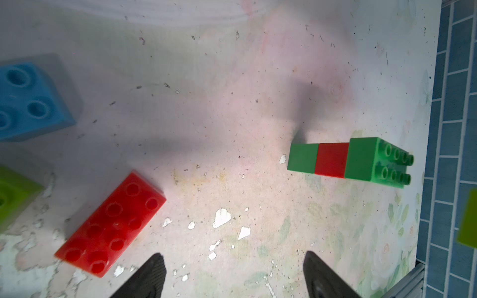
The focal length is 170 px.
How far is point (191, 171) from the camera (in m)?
0.155
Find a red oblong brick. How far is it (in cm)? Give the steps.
Position in the image: (111, 224)
Endpoints: (94, 212), (131, 243)
Size in the image = sqrt((131 - 94)^2 + (243 - 212)^2) = 48 px
Physical size ≈ 3.1 cm
Distance = focal length * physical size / size in the image = 170 * 3.1 / 48 = 11.0 cm
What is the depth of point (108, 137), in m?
0.125
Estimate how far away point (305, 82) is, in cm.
21.7
